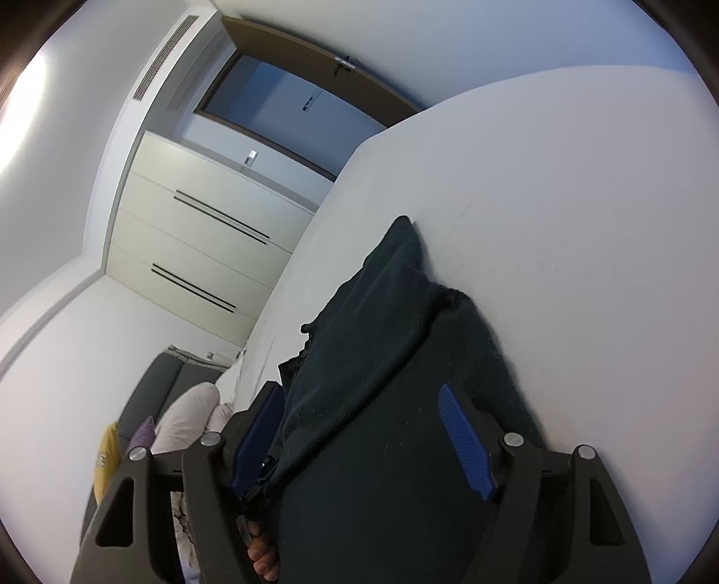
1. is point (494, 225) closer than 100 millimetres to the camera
no
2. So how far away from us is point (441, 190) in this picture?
about 253 millimetres
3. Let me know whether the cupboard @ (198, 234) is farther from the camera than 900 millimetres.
yes
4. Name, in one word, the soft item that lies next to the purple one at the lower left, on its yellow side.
cushion
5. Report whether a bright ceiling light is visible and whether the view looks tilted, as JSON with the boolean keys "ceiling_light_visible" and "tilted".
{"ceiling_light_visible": true, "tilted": true}
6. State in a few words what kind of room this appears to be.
a bedroom
